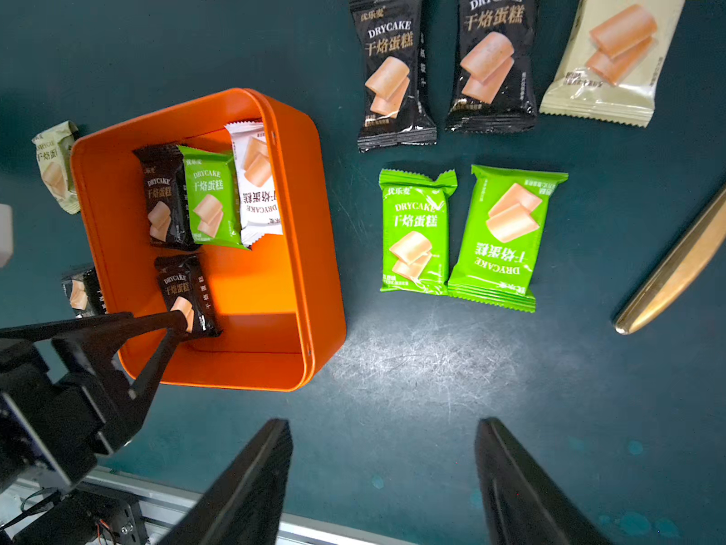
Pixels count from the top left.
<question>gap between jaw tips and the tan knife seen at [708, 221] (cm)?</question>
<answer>Around 20.7 cm to the tan knife seen at [708, 221].</answer>
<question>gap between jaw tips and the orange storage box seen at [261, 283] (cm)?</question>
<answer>Around 20.9 cm to the orange storage box seen at [261, 283].</answer>
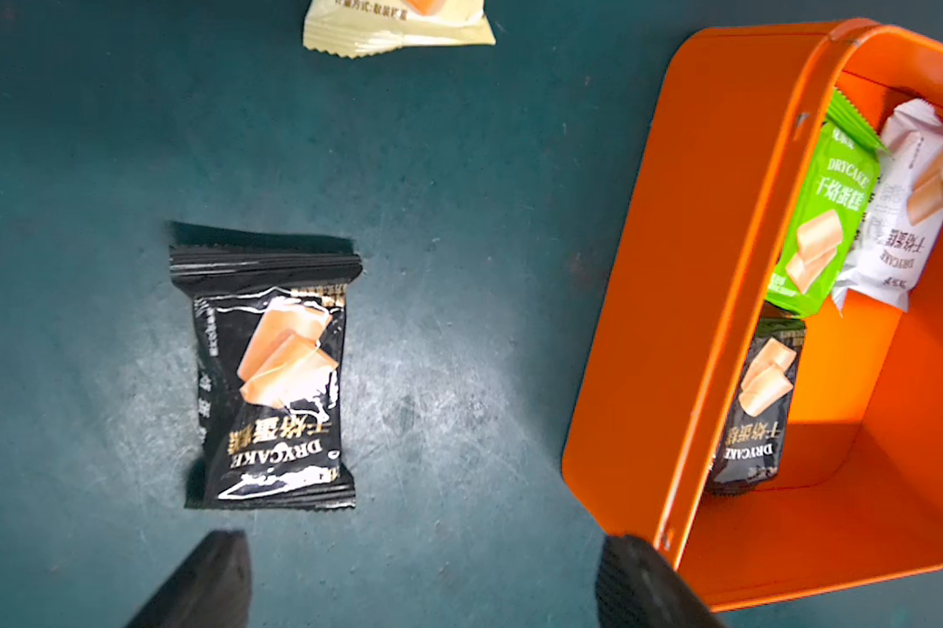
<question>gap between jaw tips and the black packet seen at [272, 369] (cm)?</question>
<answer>Around 8.2 cm to the black packet seen at [272, 369].</answer>
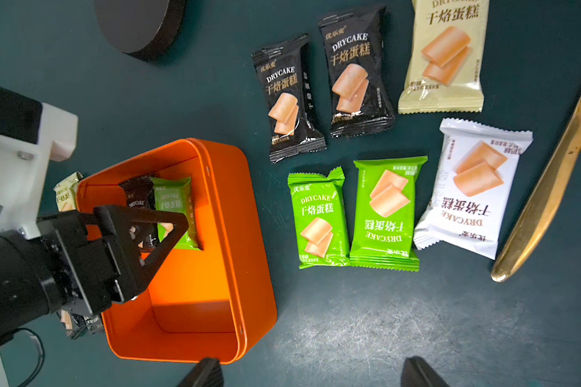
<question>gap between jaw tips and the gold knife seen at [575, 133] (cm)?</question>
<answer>Around 21.0 cm to the gold knife seen at [575, 133].</answer>
